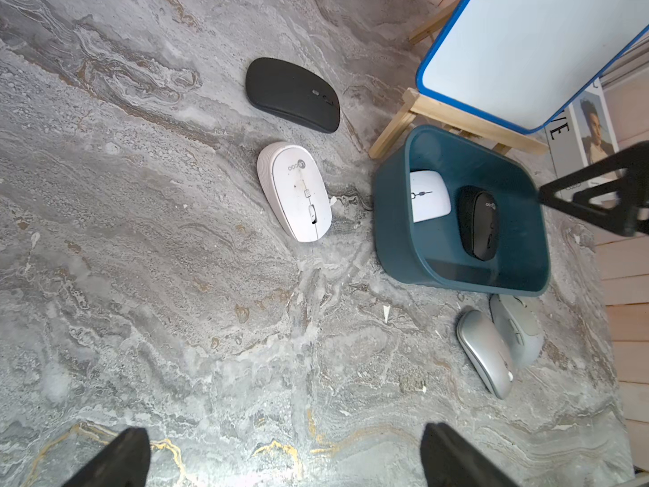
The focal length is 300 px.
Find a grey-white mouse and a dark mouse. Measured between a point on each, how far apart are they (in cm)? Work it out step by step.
Grey-white mouse: at (482, 343), depth ≈ 37.0 cm
Dark mouse: at (291, 93), depth ≈ 31.1 cm
Gap in the image plane ≈ 34.9 cm
Depth gap = 37.0 − 31.1 = 5.9 cm
Total distance = √(gap in the image plane² + depth gap²) = √(34.9² + 5.9²) = 35.4 cm
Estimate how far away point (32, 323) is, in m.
0.205
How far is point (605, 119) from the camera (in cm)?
59.2
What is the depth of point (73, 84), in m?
0.242
